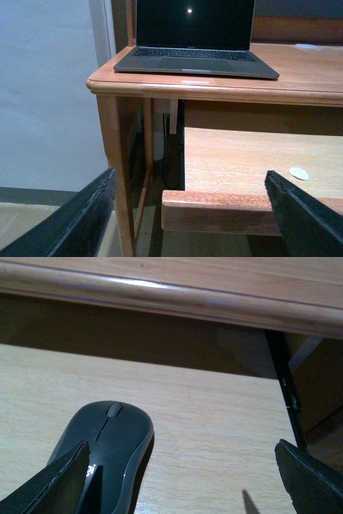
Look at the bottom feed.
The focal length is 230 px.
For the mouse at 107,458, what's the left/right correction for the gripper, in millimeters? No need to be exact. Answer in a sentence.
That's 39 mm left.

Quick check: fingertips to the mouse at 107,458, along the approach axis, how far, in millimeters? No need to be exact. Tell me briefly.
Still 19 mm.

In the wrist camera image, does the gripper need to move up or down to point straight at the mouse at 107,458? Tell me briefly.
Down, as the camera sees it.

